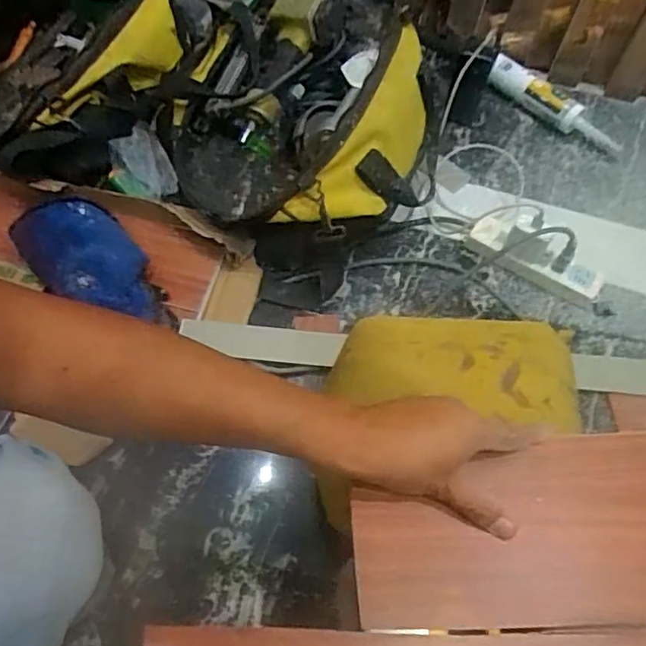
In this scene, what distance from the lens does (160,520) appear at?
695 millimetres

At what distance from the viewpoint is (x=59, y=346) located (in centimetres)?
35.9

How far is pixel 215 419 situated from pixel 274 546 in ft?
1.17

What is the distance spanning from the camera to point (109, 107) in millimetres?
865

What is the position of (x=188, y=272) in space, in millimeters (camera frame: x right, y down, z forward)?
(-198, -73, 850)

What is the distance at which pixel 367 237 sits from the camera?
89.5cm

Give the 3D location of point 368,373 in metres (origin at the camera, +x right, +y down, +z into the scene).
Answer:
(0.041, 0.048, 0.549)

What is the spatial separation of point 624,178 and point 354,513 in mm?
792

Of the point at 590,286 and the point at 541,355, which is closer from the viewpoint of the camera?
the point at 541,355

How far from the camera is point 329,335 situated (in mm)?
811

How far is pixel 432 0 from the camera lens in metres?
1.07

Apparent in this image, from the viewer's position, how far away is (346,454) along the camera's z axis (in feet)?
1.35

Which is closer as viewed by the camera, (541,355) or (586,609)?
(586,609)

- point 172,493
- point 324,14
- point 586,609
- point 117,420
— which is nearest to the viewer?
point 117,420

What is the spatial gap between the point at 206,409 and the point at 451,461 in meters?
0.18

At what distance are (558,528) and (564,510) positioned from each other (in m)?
0.01

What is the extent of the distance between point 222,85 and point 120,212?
0.24 meters

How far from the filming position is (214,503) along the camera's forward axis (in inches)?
27.82

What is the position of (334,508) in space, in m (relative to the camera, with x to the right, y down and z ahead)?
(0.013, 0.225, 0.703)

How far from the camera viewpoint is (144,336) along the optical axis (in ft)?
1.25

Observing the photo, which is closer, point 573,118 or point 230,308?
point 230,308

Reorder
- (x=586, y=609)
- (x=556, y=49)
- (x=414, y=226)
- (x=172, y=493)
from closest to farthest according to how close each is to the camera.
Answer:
(x=586, y=609) → (x=172, y=493) → (x=414, y=226) → (x=556, y=49)

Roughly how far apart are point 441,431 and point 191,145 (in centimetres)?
61.2
